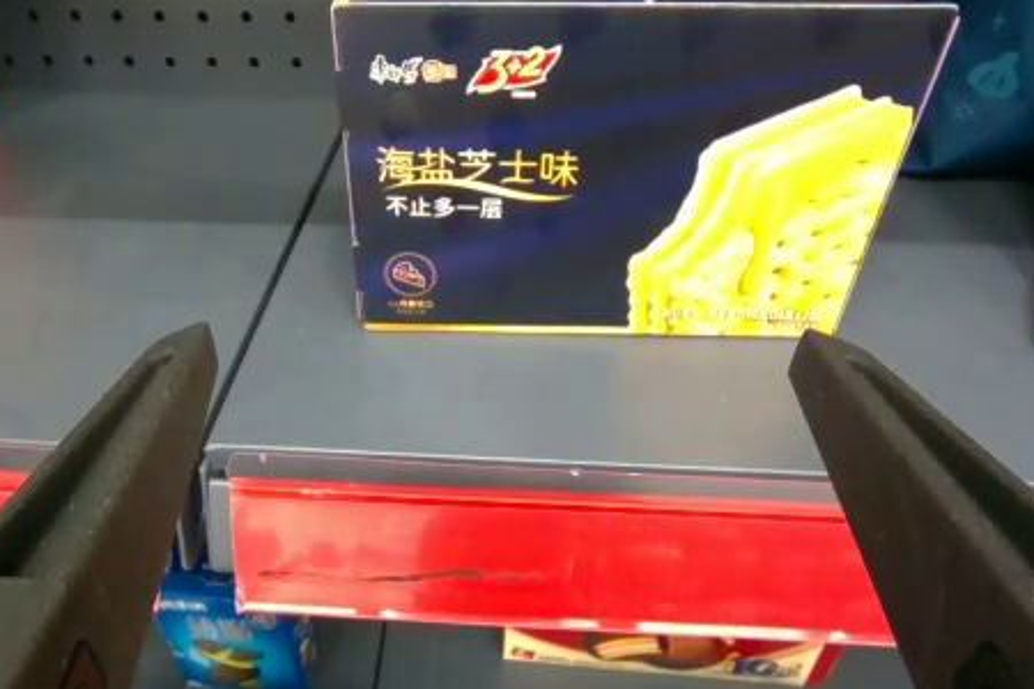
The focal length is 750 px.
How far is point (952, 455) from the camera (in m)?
0.09
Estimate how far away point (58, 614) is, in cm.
7.1
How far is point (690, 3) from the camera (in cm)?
19.7
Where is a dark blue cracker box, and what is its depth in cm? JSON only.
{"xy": [242, 653], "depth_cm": 54.6}
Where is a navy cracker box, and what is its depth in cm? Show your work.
Pixel: (626, 136)
Endpoints: (345, 156), (901, 156)
Size in the image = 901 - 345 = 556 px
True size ≈ 16.3 cm
Distance from the camera = focal length · true size / size in the image = 750 · 16.3 / 556 = 22.0 cm
